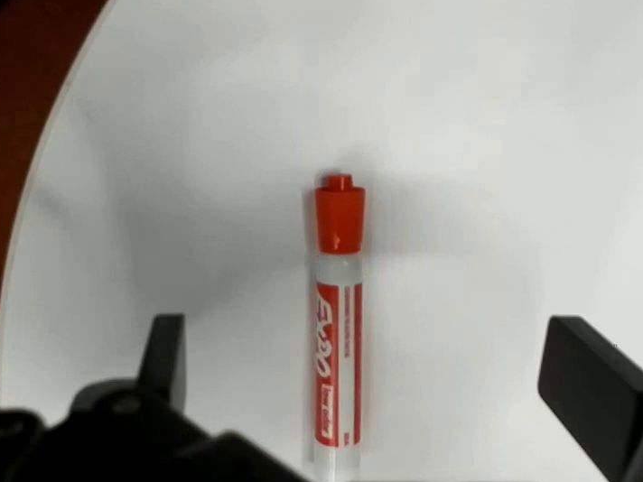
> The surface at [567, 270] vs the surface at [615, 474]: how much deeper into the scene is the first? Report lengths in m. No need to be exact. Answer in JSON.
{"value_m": 0.13}
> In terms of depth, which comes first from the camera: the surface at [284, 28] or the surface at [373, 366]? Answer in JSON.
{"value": "surface at [284, 28]"}
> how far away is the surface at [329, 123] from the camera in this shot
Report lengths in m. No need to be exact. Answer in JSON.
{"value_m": 0.24}
